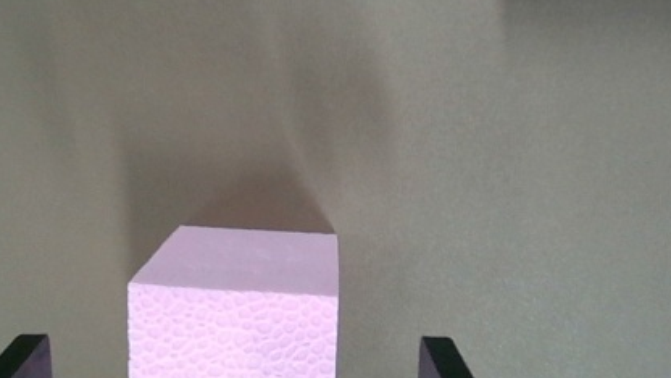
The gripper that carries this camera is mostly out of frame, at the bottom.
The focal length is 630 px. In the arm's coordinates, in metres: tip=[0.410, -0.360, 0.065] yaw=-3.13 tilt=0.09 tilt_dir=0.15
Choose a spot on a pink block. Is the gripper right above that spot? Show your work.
Pink block: at (231, 306)
Going straight down, the gripper lands at: (236, 367)
Error right in the image ≈ -0.001 m
Error up in the image ≈ 0.017 m
Image right, in the arm's axes = (cos(yaw), sin(yaw)) = (cos(-3.13), sin(-3.13)) = (-1.000, -0.012)
Image up, in the arm's axes = (-sin(yaw), cos(yaw)) = (0.012, -1.000)
Move = error right × image right + error up × image up = -0.001 × (-1.000, -0.012) + 0.017 × (0.012, -1.000) = (0.001, -0.017) m
Target = tip + move = (0.410, -0.360) + (0.001, -0.017) = (0.411, -0.377) m
Length of the move = √(0.001² + (-0.017)²) = 0.017 m
Lined up (within 0.02 m)? 0.017 < 0.02, so yes
